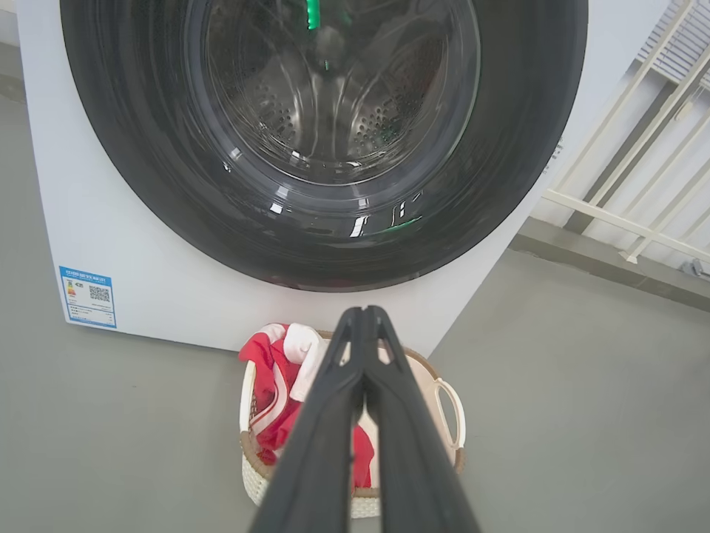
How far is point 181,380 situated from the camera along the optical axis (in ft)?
1.86

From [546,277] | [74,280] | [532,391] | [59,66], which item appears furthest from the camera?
[546,277]

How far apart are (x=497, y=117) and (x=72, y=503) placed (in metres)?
0.64

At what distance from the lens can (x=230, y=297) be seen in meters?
0.55

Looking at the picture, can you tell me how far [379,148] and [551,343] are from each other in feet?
2.73

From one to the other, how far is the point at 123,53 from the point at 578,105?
1.565 ft

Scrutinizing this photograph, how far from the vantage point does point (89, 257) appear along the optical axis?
50.1 centimetres

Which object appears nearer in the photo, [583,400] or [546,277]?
[583,400]

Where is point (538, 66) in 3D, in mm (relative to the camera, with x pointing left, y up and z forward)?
(-178, 194, 333)

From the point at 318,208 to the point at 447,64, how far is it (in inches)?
9.01

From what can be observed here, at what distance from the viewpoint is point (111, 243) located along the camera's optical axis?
19.21 inches

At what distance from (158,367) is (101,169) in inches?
12.29

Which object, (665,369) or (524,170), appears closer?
(524,170)

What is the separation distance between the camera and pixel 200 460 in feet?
1.60

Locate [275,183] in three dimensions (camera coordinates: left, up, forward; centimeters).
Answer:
(10.2, 10.7, 46.4)

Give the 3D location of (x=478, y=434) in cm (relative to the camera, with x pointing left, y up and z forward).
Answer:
(-23.1, -31.5, 67.1)

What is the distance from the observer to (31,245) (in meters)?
0.69

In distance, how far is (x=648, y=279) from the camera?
1420 mm

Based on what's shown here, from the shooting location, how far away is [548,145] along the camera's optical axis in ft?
1.23

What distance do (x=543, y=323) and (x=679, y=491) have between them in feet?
1.58

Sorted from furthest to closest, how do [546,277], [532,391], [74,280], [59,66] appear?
[546,277], [532,391], [74,280], [59,66]

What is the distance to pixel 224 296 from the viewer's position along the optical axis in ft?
1.79

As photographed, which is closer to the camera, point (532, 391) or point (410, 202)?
point (410, 202)
